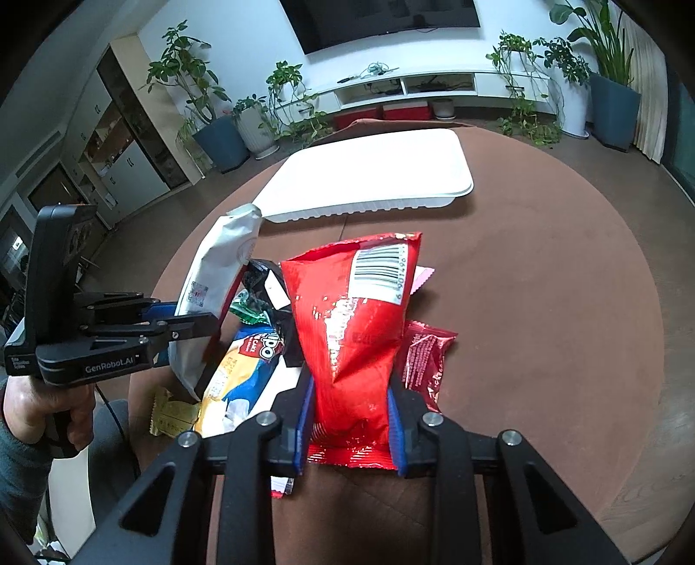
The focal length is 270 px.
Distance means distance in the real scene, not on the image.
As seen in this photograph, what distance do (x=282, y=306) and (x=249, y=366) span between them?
4.9 cm

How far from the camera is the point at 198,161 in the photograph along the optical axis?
222.4 cm

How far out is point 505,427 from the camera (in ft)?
0.414

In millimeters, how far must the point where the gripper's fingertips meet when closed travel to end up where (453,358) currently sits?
75

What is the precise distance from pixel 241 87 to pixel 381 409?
250.2cm

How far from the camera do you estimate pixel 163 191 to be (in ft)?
8.213

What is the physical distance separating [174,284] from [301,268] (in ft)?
1.046

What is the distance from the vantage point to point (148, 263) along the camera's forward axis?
1.650 metres

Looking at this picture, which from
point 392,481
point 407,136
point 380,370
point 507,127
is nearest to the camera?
point 380,370

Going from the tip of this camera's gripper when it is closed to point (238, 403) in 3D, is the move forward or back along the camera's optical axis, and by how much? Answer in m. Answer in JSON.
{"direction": "forward", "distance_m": 0.027}

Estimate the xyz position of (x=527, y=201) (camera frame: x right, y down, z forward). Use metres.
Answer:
(0.191, -0.107, 0.224)

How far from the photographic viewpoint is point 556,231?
0.192m

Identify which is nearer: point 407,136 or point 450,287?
point 450,287

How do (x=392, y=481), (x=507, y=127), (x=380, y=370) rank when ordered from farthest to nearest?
(x=507, y=127)
(x=392, y=481)
(x=380, y=370)

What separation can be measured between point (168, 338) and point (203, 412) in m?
0.057

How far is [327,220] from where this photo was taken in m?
0.292

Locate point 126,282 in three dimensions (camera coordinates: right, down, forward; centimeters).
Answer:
(-186.0, -15.4, 165.3)

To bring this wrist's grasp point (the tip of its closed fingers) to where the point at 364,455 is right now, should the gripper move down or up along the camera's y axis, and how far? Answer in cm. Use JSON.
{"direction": "down", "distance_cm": 2.6}

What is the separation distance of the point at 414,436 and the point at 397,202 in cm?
23.2

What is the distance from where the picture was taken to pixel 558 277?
167 mm

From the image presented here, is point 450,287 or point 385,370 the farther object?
point 450,287

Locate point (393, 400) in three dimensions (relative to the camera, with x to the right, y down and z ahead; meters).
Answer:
(0.015, 0.034, 0.085)

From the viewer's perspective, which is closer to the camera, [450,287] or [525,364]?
[525,364]

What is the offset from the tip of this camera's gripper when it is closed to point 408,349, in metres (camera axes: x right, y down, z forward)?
(0.035, -0.008, 0.025)

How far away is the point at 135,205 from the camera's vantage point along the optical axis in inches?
106.56

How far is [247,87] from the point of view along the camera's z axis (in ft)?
5.071

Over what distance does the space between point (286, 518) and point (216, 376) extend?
112mm
